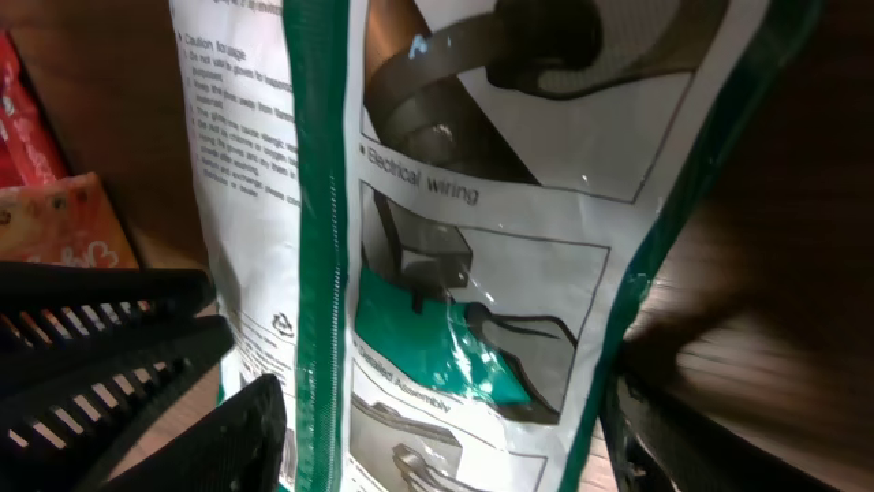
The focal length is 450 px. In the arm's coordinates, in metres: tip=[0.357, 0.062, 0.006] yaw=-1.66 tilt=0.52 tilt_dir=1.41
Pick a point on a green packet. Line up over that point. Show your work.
Green packet: pixel (520, 125)
Spot straight below the gripper: (442, 394)
Error right in the picture ≈ 0.013 m
Error up in the picture ≈ 0.059 m
Picture right, in the arm's axes = (cos(yaw), sin(yaw)) = (cos(-1.66), sin(-1.66)) = (-0.089, -0.996)
Picture up, in the arm's axes = (-sin(yaw), cos(yaw)) = (0.996, -0.089)
Move = error right × picture right + error up × picture up = 0.013 × (-0.089, -0.996) + 0.059 × (0.996, -0.089) = (0.058, -0.018) m
Goal = tip + move = (0.357, 0.062) + (0.058, -0.018) = (0.415, 0.044) m
Length of the move = √(0.058² + (-0.018)²) = 0.061 m
Already lined up (within 0.02 m)? 0.061 ≥ 0.02, so no
